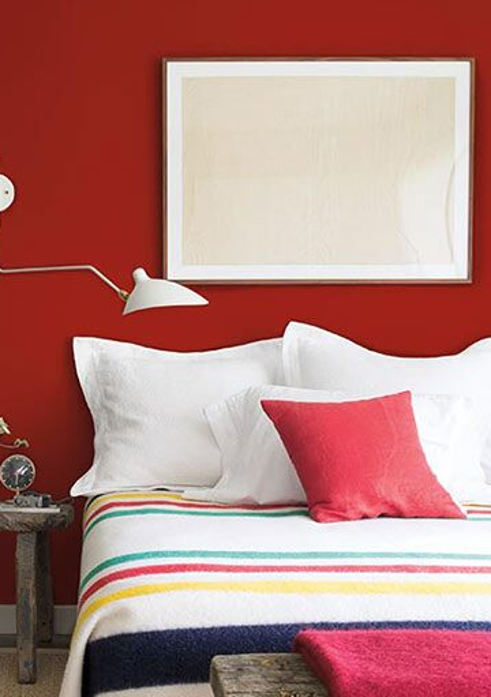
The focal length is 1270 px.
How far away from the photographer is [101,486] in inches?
157

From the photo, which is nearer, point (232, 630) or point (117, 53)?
point (232, 630)

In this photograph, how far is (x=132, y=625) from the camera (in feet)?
8.07

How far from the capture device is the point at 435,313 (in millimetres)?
4371

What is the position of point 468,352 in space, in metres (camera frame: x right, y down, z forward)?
(0.75, 0.01, 4.24)

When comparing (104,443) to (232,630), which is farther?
(104,443)

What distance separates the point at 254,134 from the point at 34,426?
124cm

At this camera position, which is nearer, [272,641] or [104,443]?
[272,641]

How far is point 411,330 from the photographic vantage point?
4.37m

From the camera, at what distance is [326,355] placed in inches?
161

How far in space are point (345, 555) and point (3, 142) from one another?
83.5 inches

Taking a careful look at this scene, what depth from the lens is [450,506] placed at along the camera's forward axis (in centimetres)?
344

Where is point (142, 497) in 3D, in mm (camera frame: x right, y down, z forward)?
(-302, 435, 3713)

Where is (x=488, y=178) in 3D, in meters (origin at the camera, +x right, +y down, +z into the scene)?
(0.83, -0.58, 4.36)

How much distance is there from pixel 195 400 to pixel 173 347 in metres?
0.37

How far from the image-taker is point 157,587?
2561 millimetres

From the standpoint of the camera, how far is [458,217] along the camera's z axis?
4.33 metres

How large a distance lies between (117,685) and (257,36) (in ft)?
8.45

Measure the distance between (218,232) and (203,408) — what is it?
2.15 ft

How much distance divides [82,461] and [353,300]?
108 centimetres

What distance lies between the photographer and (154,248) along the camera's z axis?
4.32 meters
